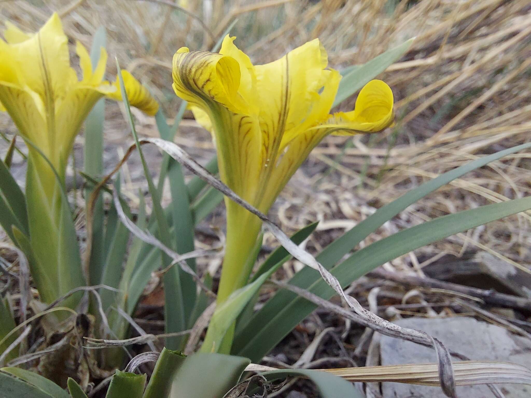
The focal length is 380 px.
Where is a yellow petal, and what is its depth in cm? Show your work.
Pixel: (291, 93)
Endpoints: (264, 163), (316, 38)
Size in pixels = √((316 - 264)² + (163 - 38)²) = 135 px
True size ≈ 3.7 cm
Depth = focal length · true size / size in pixels = 380 · 3.7 / 135 = 10.4 cm
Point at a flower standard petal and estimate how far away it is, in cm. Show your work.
Pixel: (222, 111)
Endpoints: (200, 52), (253, 192)
Size in pixels = √((253 - 200)² + (192 - 52)²) = 150 px
True size ≈ 4.1 cm
Depth = focal length · true size / size in pixels = 380 · 4.1 / 150 = 10.4 cm
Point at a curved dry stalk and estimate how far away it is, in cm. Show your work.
Pixel: (162, 246)
Endpoints: (112, 199), (214, 293)
Size in pixels = √((214 - 112)² + (293 - 199)²) = 139 px
True size ≈ 4.7 cm
Depth = focal length · true size / size in pixels = 380 · 4.7 / 139 = 12.8 cm
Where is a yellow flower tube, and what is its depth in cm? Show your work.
Pixel: (268, 127)
Endpoints: (219, 301), (308, 42)
Size in pixels = √((308 - 219)² + (301 - 42)²) = 274 px
True size ≈ 7.7 cm
Depth = focal length · true size / size in pixels = 380 · 7.7 / 274 = 10.7 cm
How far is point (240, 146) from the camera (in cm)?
11.2
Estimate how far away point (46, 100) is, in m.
0.131
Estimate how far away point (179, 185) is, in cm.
15.7
